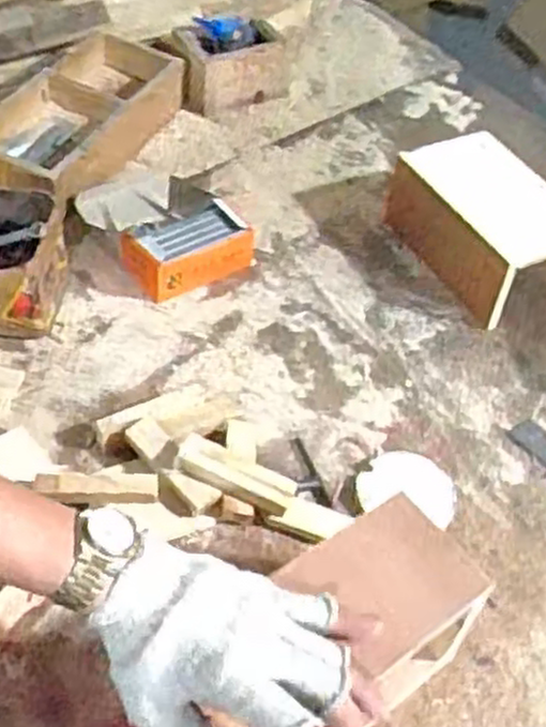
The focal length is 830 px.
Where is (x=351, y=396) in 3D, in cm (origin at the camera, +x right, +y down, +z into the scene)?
(7.0, 3.0, 73.6)

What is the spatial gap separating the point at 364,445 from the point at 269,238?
0.27 metres

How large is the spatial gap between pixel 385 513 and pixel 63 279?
43.1 centimetres

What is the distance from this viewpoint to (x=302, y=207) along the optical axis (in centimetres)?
89.7

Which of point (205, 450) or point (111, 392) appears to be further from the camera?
point (111, 392)

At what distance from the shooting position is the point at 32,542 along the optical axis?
1.357ft

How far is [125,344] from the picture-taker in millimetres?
770

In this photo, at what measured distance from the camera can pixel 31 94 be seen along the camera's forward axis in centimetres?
93.3

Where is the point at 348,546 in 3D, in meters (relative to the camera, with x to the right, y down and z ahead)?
(0.047, 0.114, 0.510)

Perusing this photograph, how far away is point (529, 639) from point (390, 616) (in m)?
0.17

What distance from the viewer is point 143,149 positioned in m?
0.98

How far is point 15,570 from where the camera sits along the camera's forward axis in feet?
1.35

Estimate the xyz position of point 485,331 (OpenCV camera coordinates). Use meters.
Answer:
(0.202, -0.030, 0.788)

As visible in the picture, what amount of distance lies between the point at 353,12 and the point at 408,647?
38.08 inches

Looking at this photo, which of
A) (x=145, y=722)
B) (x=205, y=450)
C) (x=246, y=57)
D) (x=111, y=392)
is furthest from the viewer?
(x=246, y=57)

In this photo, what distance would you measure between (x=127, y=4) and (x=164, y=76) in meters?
0.20

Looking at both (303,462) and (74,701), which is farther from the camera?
(303,462)

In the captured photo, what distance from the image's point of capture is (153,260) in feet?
2.58

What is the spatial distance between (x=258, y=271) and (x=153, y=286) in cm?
10.7

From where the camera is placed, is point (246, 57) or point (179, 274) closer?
point (179, 274)

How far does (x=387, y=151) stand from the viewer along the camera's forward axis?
0.97 meters

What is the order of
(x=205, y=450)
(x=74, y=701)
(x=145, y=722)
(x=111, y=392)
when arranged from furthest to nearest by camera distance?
1. (x=111, y=392)
2. (x=205, y=450)
3. (x=74, y=701)
4. (x=145, y=722)

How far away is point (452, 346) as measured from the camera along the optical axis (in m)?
0.78
